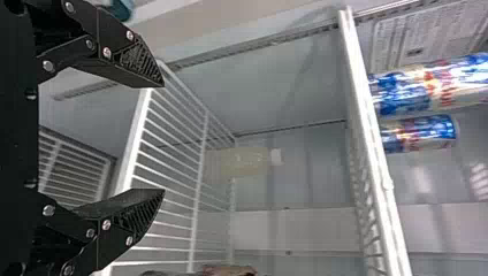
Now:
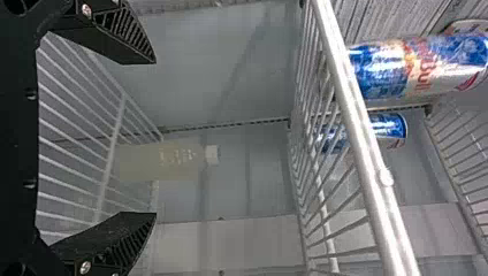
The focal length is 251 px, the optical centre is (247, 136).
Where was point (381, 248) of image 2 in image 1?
[380, 230]
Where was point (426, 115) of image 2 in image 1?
out of view
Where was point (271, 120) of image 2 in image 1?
[329, 121]
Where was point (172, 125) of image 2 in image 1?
[243, 130]
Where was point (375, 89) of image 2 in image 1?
[402, 108]
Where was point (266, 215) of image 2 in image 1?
[326, 207]
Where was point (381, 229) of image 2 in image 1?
[380, 218]
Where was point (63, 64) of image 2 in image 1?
[168, 96]
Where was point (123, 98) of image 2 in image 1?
[207, 114]
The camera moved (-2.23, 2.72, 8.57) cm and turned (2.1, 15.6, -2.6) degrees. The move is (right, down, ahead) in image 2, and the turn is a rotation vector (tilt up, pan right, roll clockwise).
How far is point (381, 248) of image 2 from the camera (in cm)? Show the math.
Match in image 1: (380, 230)
Lens distortion: small
Corrected for the turn = (380, 230) rotated by (-2.1, -15.6, 2.6) degrees = (299, 235)
Parallax in x = 299 - 381 = -82 px
Pixels from centre = 299 - 247 = 52 px
Depth = (focal length * move right - pixels from centre * move ahead) / parallax = (251 * (-2.23) - 52 * 8.57) / (-82) = (-559.73 - 445.64) / (-82) = -1005.37 / (-82) = 12.3 cm
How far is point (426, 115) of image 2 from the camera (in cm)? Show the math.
Match in image 1: out of view, so can't triangulate
Depth: about 50.8 cm
